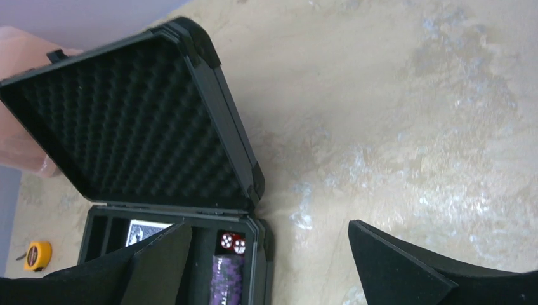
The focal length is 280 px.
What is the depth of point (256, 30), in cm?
45.0
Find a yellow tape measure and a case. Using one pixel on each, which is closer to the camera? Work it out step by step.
Yellow tape measure: pixel (40, 250), depth ≈ 55.8 cm
Case: pixel (125, 110), depth ≈ 32.3 cm
Compare the depths: 32.3 < 55.8
Answer: case
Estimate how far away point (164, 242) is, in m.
0.107
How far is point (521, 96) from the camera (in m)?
0.271
